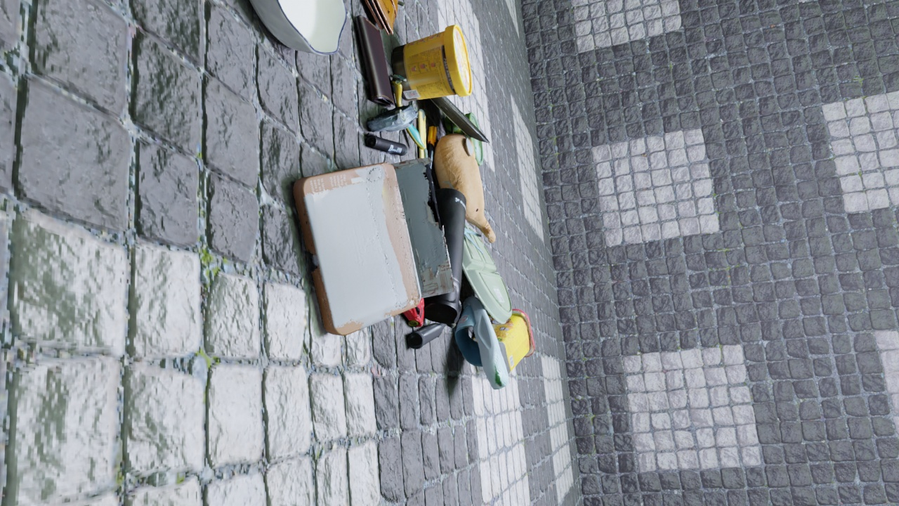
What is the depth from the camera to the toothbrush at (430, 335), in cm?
105.3
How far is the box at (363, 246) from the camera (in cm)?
79.1
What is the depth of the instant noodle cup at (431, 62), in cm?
110.7
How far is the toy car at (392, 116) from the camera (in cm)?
96.4
